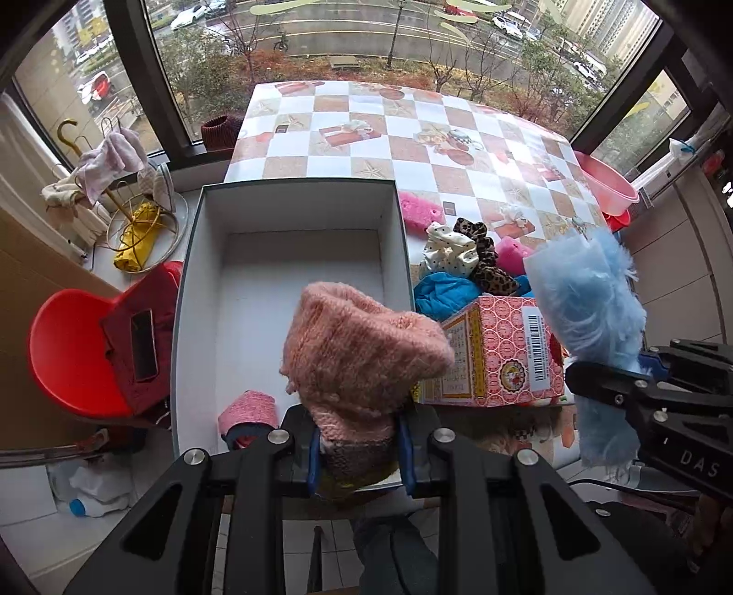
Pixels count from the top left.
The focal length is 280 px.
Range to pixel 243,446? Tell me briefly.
Approximately 0.234 m.
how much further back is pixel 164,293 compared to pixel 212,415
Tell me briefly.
About 0.278 m.
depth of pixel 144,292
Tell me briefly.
0.529 m or so.
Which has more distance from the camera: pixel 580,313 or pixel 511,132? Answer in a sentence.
Pixel 511,132 is further away.
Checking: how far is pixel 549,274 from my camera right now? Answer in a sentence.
It's 0.101 m away.
